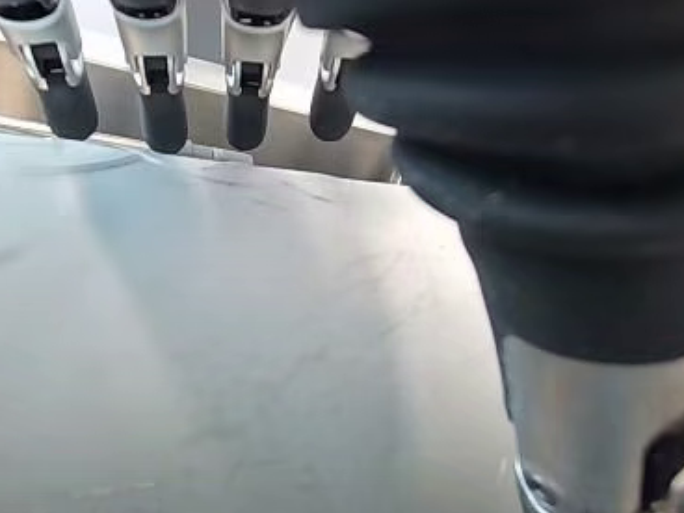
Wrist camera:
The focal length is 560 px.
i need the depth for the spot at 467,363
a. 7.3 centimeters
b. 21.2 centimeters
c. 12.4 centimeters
c

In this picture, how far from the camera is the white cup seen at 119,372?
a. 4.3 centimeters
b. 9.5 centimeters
b

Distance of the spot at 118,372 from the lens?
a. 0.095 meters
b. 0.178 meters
a

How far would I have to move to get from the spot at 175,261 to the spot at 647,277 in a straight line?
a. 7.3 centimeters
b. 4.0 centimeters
a

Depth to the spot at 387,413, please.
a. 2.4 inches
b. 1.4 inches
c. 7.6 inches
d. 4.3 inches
d

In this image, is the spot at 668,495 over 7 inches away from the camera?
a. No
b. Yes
a

